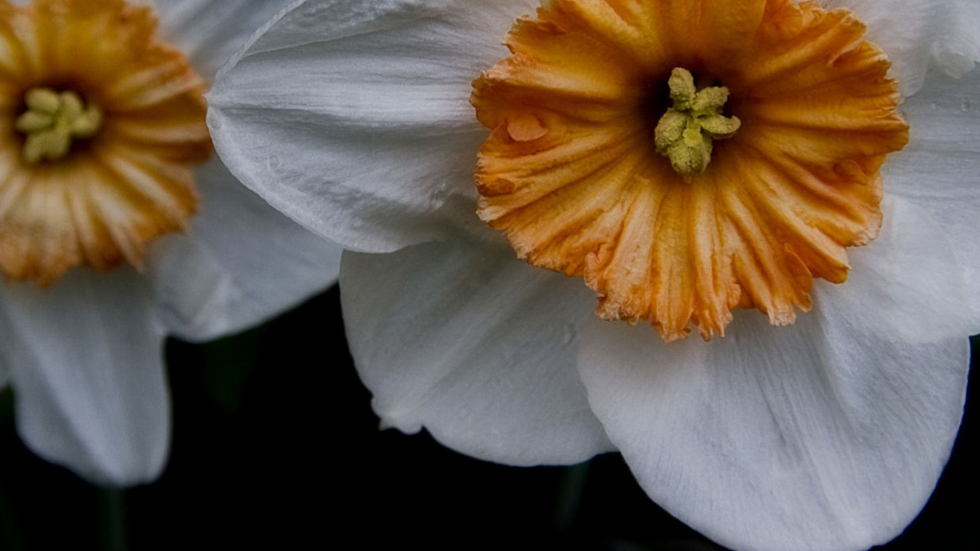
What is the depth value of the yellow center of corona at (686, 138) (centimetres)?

Looks like 17.8cm.

